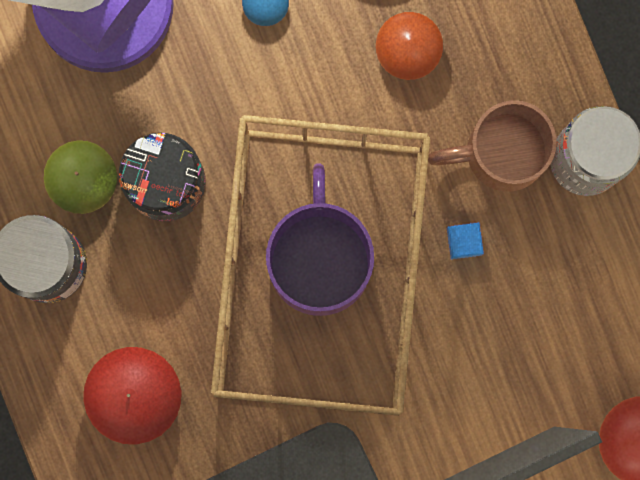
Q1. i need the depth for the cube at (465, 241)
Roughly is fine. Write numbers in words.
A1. Seven feet.

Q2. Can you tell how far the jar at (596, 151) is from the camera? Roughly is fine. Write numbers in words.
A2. Seven feet.

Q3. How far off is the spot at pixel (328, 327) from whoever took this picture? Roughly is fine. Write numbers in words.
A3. Seven feet.

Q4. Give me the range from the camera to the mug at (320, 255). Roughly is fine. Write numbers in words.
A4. Seven feet.

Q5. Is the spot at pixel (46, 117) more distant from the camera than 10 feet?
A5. No.

